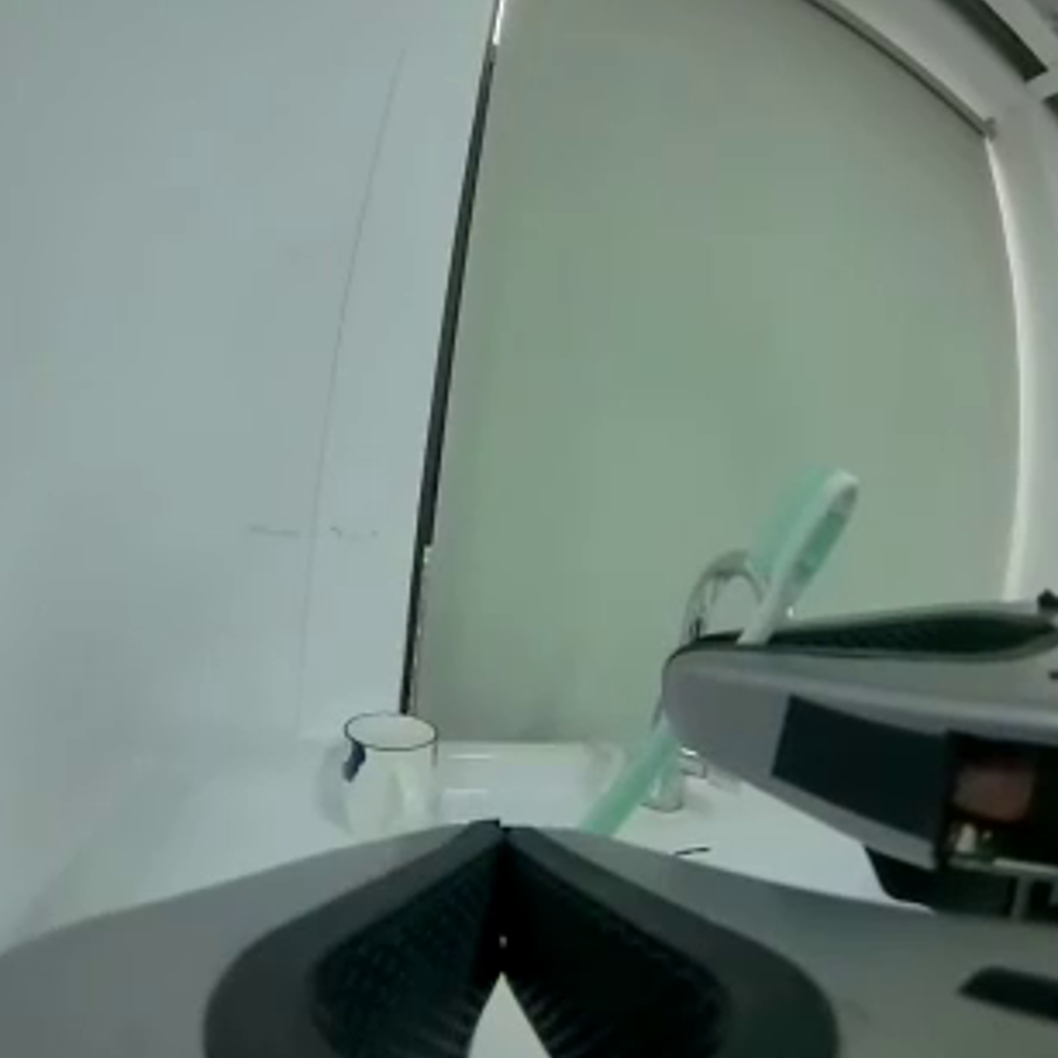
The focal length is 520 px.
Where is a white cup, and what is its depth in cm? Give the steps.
Location: (384, 746)
Edge pixels: (342, 777), (432, 777)
Apparent size = 432 - 342 = 90 px
Physical size ~ 7.0 cm
Distance = focal length * physical size / apparent size = 520 * 7.0 / 90 = 40.4 cm
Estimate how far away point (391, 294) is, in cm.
46.3
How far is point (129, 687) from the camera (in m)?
0.429
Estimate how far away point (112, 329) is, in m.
0.407
